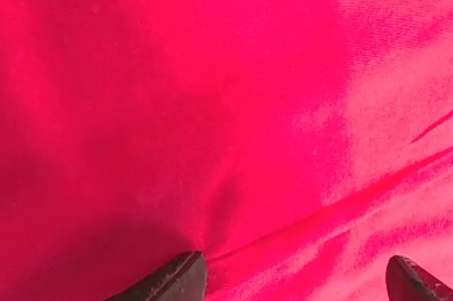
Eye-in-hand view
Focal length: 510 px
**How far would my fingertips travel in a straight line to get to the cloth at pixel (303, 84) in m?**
0.053 m.

